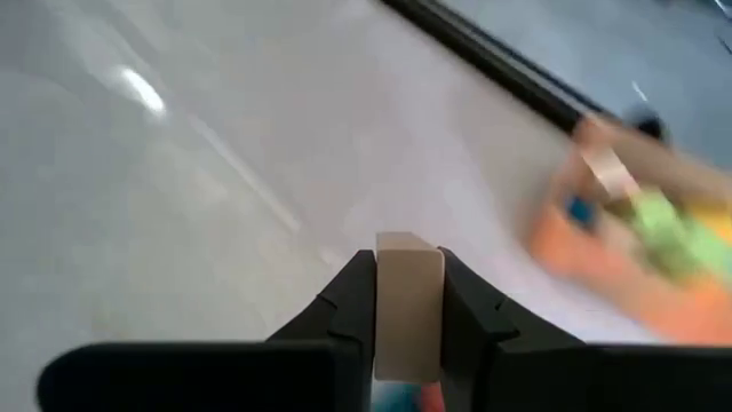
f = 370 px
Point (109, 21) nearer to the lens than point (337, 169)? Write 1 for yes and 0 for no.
0

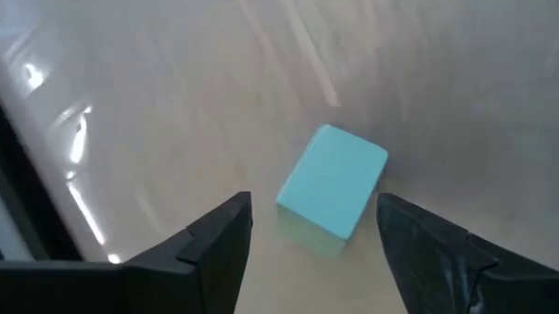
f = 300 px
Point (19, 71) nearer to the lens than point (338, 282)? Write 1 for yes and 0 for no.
0

